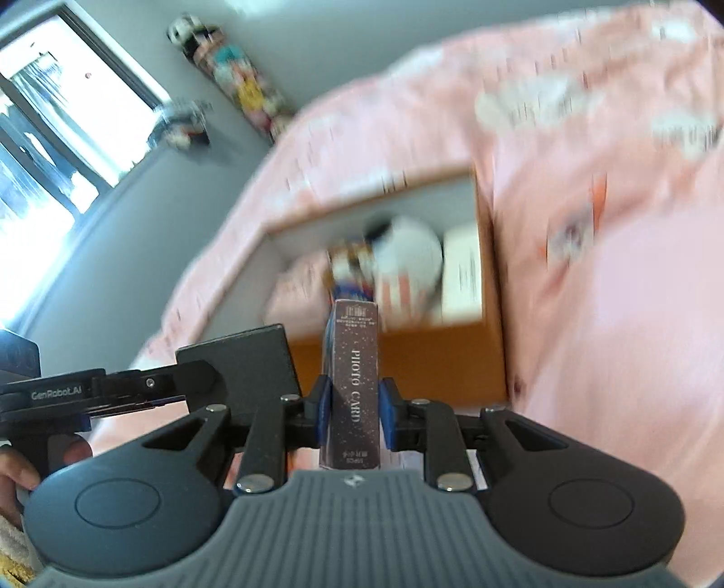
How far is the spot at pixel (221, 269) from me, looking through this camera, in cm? Estimated at 69.3 cm.
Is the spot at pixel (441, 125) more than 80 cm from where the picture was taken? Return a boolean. false
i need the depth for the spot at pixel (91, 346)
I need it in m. The depth is 1.111 m.
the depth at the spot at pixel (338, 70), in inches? The depth is 65.1 in.
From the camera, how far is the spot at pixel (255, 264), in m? 0.446 m or so.
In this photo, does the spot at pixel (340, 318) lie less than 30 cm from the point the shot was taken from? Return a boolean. true
